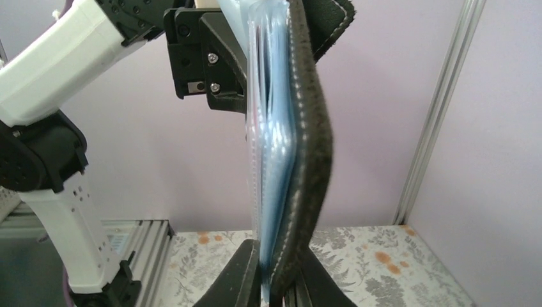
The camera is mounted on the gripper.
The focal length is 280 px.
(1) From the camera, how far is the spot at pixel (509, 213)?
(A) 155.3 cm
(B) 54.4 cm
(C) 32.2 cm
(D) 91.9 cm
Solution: B
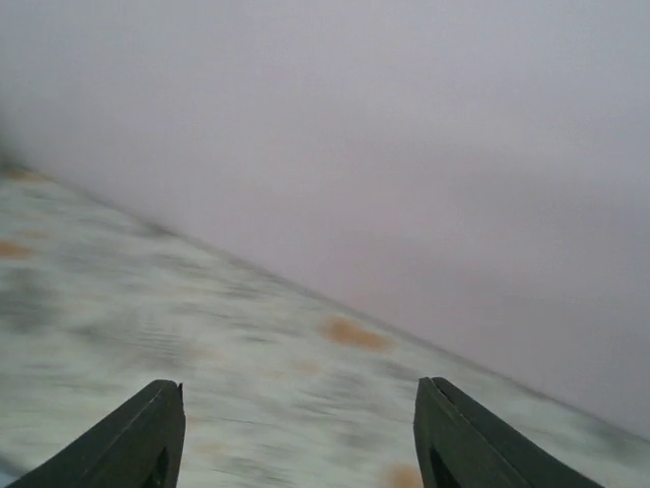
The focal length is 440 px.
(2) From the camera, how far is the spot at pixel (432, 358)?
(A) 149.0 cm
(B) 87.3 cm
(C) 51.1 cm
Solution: C
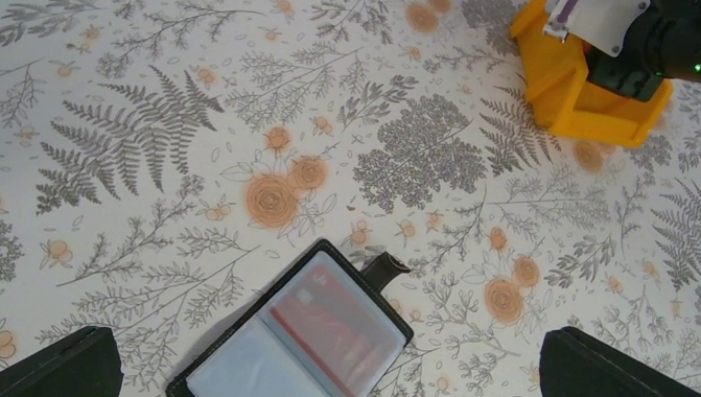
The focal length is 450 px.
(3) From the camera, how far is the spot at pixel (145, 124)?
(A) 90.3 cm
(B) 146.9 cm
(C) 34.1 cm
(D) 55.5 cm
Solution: C
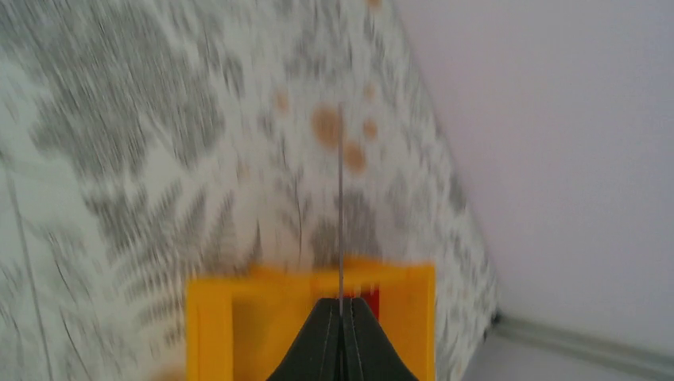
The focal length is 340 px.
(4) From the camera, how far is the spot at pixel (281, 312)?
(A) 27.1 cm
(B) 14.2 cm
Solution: A
